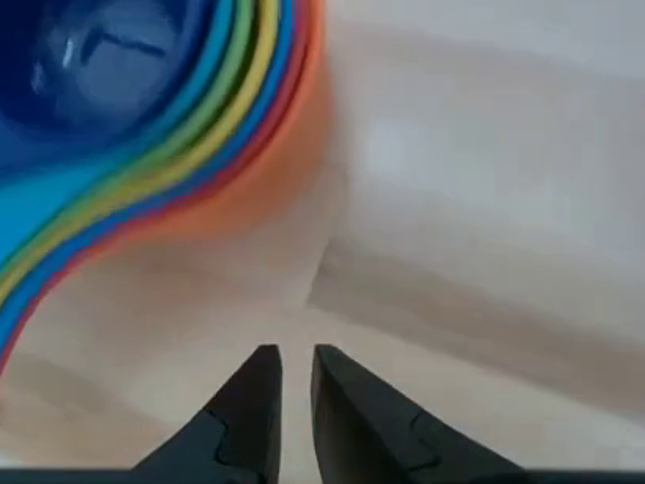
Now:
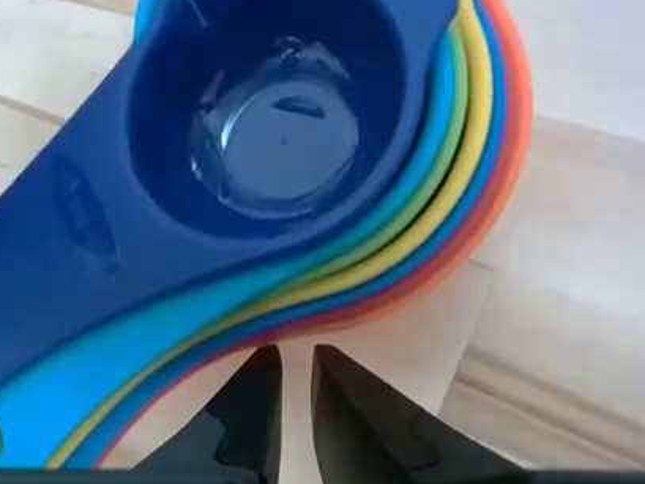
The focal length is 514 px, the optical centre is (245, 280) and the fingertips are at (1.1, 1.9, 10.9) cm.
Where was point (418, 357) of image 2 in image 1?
[284, 257]
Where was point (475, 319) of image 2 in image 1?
[334, 219]
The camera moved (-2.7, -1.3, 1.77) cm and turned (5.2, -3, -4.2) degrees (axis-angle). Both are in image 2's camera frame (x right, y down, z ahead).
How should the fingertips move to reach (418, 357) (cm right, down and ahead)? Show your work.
Match in image 1: (284, 257)
Lens distortion: small
Corrected for the turn = (284, 257) rotated by (-5.2, 3, 4.2) degrees = (311, 308)
Disparity in x = 311 − 418 = -107 px
Pixels from centre = 311 − 245 = 66 px
Depth = (focal length × move right − pixels from centre × move ahead) ÷ disparity = (514 × (-2.7) − 66 × 1.77) ÷ (-107) = (-1387.8 − 116.82) ÷ (-107) = -1504.62 ÷ (-107) = 14.1 cm
Right of the camera = (x − centre x) × depth ÷ focal length = (418 − 245) × 14.1 ÷ 514 = 4.7 cm
Down from the camera = (y − centre y) × depth ÷ focal length = (357 − 280) × 14.1 ÷ 514 = 2.1 cm
Offset = (right, down, depth) − fingertips = (4.7, 2.1, 14.1) − (1.1, 1.9, 10.9) = (3.6, 0.2, 3.2) cm
Between the fingers? no
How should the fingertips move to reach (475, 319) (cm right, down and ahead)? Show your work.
Match in image 1: (334, 219)
Lens distortion: small
Corrected for the turn = (334, 219) rotated by (-5.2, 3, 4.2) degrees = (364, 273)
Disparity in x = 364 − 475 = -111 px
Pixels from centre = 364 − 245 = 119 px
Depth = (focal length × move right − pixels from centre × move ahead) ÷ disparity = (514 × (-2.7) − 119 × 1.77) ÷ (-111) = (-1387.8 − 210.63) ÷ (-111) = -1598.43 ÷ (-111) = 14.4 cm
Right of the camera = (x − centre x) × depth ÷ focal length = (475 − 245) × 14.4 ÷ 514 = 6.4 cm
Down from the camera = (y − centre y) × depth ÷ focal length = (319 − 280) × 14.4 ÷ 514 = 1.1 cm
Offset = (right, down, depth) − fingertips = (6.4, 1.1, 14.4) − (1.1, 1.9, 10.9) = (5.3, -0.8, 3.5) cm
Between the fingers? no
